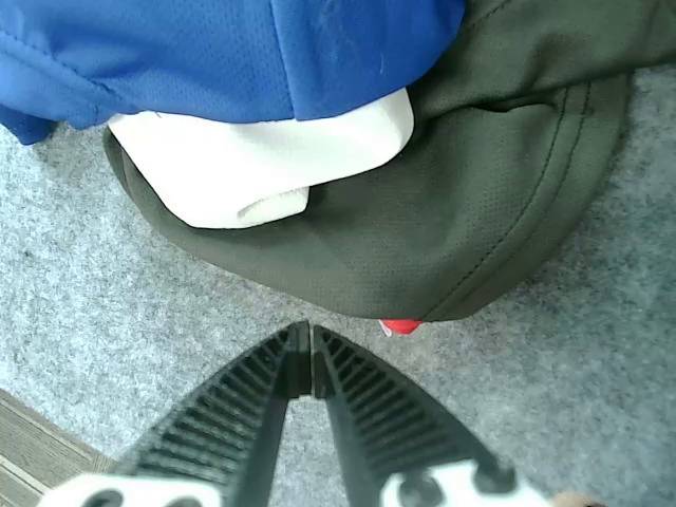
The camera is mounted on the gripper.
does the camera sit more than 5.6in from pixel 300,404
yes
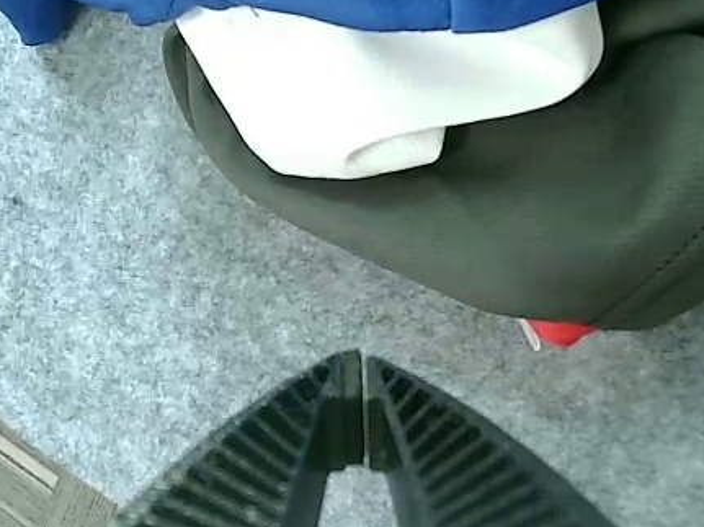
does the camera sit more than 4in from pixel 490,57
yes
